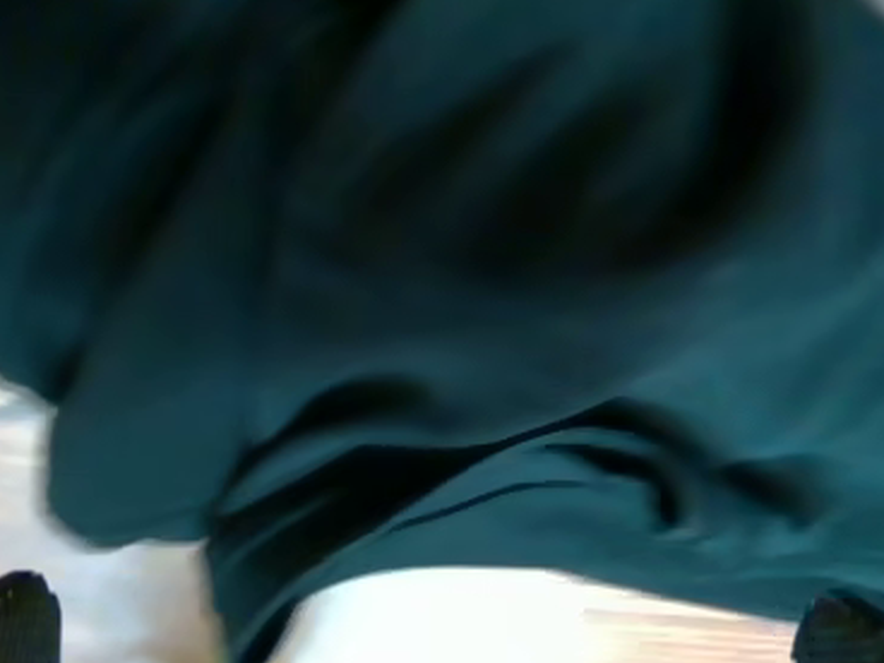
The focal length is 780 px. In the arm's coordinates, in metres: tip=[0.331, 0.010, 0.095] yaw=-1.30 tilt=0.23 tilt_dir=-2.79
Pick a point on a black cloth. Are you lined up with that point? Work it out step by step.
Black cloth: pixel (496, 243)
Going straight down, the gripper lands at: (423, 237)
Gap right in the picture ≈ 0.016 m
Gap up in the picture ≈ -0.002 m
Picture right, in the arm's axes = (cos(yaw), sin(yaw)) = (cos(-1.30), sin(-1.30)) = (0.267, -0.964)
Picture up, in the arm's axes = (-sin(yaw), cos(yaw)) = (0.964, 0.267)
Move = gap right * picture right + gap up * picture up = 0.016 * (0.267, -0.964) + (-0.002) * (0.964, 0.267) = (0.002, -0.016) m
Target = tip + move = (0.331, 0.010) + (0.002, -0.016) = (0.333, -0.006) m
Distance to move = sqrt(0.002^2 + (-0.016)^2) = 0.016 m
Lined up (within 0.02 m)? 0.016 < 0.02, so yes
